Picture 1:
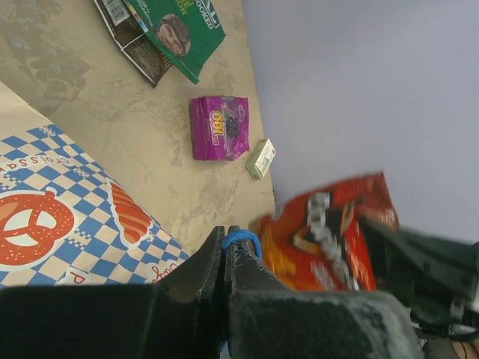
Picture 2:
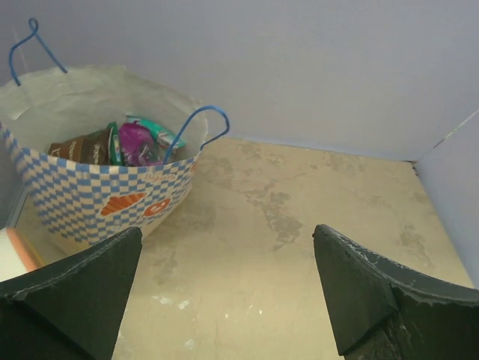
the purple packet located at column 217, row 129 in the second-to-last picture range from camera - 60.9 cm
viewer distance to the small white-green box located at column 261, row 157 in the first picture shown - 79.5 cm
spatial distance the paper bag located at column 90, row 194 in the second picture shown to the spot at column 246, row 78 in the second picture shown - 47.1 cm
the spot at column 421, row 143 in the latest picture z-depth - 97.3 cm
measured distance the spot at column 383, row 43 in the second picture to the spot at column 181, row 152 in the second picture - 52.9 cm
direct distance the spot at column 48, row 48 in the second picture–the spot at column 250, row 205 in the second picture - 55.3 cm
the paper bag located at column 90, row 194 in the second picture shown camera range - 39.1 cm
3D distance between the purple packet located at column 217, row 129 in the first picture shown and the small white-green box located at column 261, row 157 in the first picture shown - 21.6 cm
